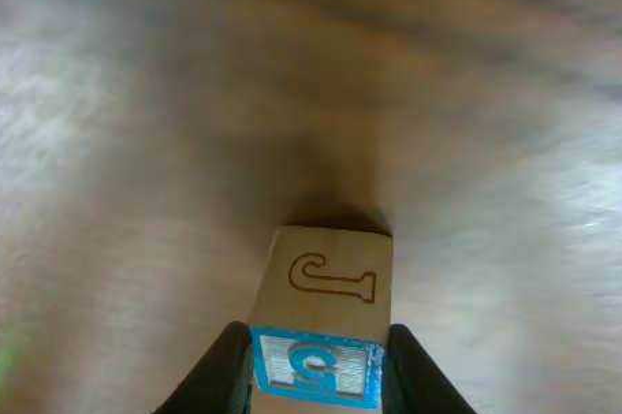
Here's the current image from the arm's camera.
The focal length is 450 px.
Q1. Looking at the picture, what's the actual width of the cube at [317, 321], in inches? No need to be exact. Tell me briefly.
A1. The cube at [317, 321] has a width of 1 in.

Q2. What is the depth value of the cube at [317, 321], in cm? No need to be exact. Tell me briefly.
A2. The cube at [317, 321] is at a depth of 9 cm.

